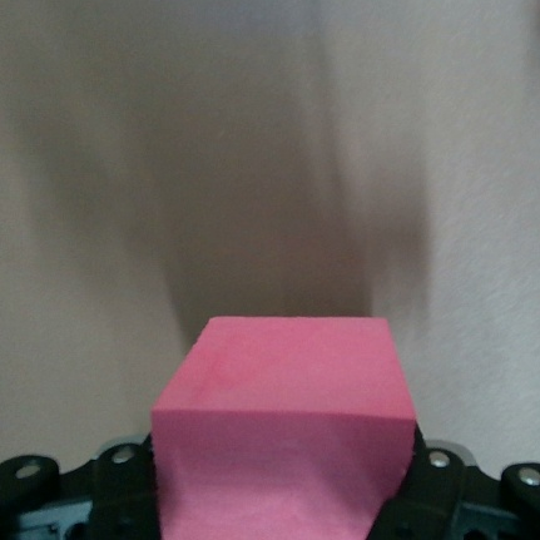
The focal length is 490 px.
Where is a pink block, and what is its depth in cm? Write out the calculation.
Location: (283, 421)
Edges: (152, 428), (414, 428)
Size in pixels = 414 − 152 = 262 px
Actual size ≈ 5.8 cm
Depth = focal length × actual size / size in pixels = 490 × 5.8 / 262 = 10.8 cm
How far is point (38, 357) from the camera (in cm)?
20.1
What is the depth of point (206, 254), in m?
0.181
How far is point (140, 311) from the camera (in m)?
0.190
